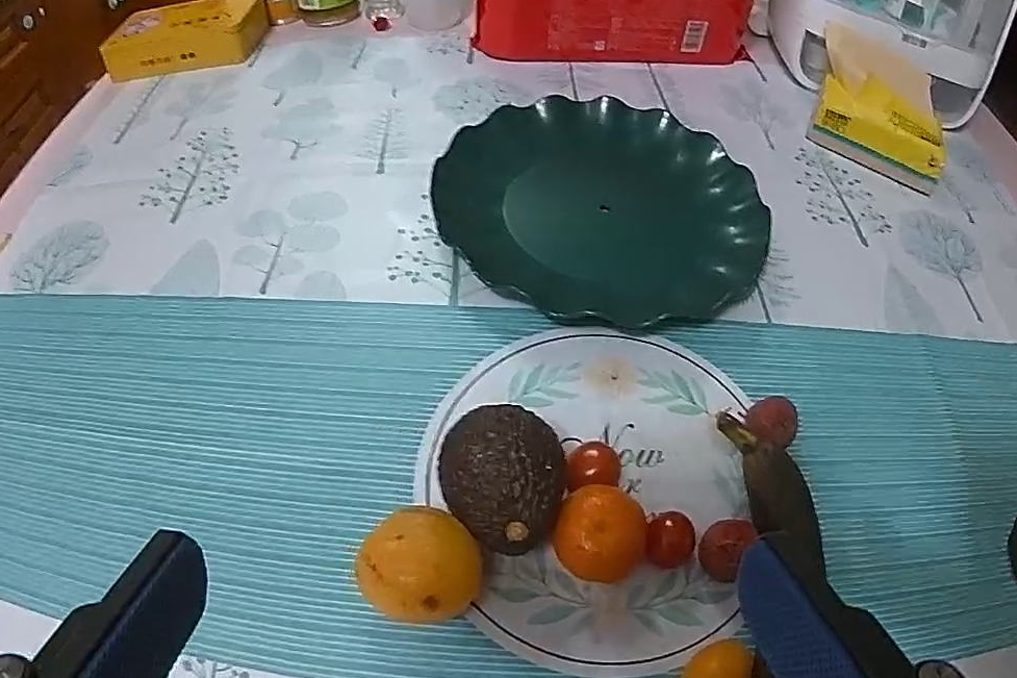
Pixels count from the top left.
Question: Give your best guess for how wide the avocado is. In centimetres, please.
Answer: 5.8 centimetres

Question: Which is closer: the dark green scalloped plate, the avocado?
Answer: the avocado

